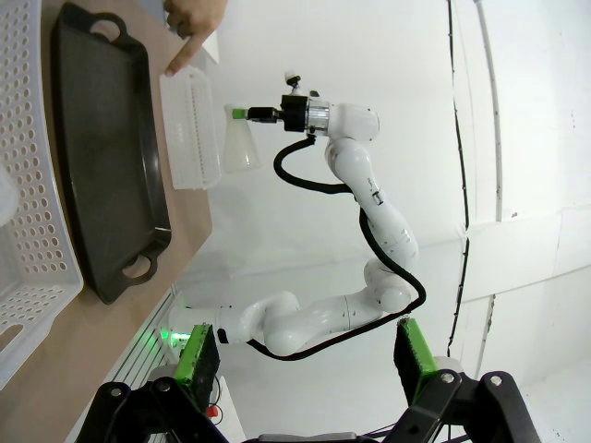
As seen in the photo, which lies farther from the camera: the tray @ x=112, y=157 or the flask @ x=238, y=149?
flask
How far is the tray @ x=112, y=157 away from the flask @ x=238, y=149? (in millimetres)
361
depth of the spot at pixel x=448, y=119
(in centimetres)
148.7
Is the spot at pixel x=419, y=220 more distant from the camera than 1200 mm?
yes
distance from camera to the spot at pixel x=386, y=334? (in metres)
1.795
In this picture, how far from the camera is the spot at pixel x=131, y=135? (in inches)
20.7
